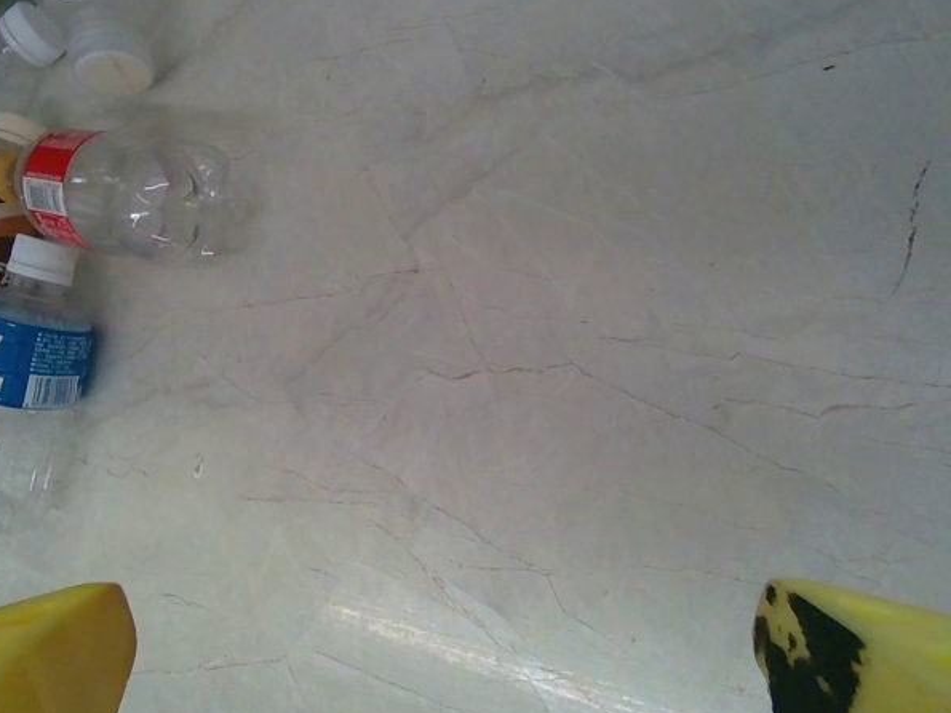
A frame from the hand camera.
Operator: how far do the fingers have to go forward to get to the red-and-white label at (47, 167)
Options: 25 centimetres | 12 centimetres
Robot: 25 centimetres
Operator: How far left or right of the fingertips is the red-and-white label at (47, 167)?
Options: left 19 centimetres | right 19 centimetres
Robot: left 19 centimetres
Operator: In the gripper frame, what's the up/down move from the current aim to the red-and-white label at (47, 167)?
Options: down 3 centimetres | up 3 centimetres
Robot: up 3 centimetres
